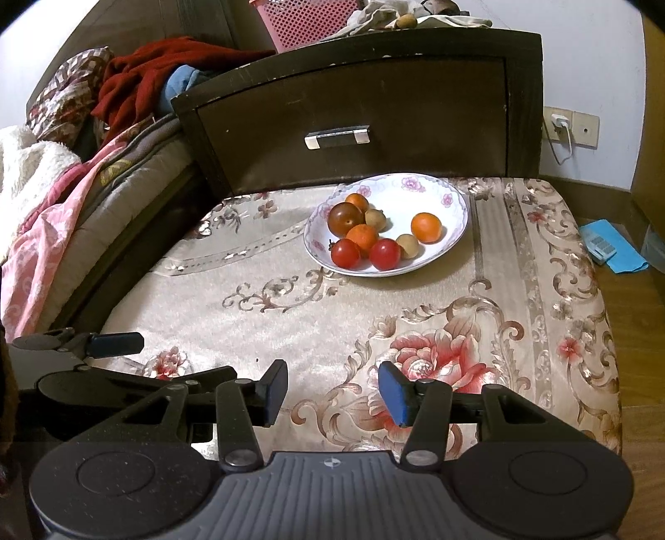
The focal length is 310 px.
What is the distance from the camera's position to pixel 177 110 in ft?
1.292

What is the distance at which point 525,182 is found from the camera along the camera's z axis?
1.066ft

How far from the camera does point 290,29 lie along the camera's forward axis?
420mm

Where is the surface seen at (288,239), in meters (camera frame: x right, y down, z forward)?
(-0.060, -0.068, 0.390)

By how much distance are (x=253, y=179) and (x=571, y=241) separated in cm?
46.6

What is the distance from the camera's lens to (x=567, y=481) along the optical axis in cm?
3.9

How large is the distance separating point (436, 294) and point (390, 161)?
21.4cm

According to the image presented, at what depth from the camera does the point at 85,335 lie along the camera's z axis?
6.60 inches

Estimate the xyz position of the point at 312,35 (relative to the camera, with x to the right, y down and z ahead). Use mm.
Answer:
(-41, -485, 431)

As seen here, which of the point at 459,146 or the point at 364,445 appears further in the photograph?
the point at 459,146

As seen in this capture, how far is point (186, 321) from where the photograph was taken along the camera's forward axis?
1.110 ft

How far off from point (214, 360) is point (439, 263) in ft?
0.806

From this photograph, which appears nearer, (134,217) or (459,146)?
(459,146)

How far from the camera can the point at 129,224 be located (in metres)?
0.391

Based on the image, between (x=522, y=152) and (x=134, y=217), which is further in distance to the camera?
(x=134, y=217)

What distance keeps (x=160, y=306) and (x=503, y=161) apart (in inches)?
19.24

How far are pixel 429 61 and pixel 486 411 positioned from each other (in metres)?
0.361

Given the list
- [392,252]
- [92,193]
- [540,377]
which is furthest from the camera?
[92,193]

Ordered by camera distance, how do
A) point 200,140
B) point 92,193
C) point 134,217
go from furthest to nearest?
point 200,140 > point 134,217 > point 92,193

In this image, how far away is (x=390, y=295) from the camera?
286 mm

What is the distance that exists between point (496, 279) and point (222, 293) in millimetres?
302

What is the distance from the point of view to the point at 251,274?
366 mm

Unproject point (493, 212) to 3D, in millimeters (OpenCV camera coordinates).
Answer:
(188, -94, 320)
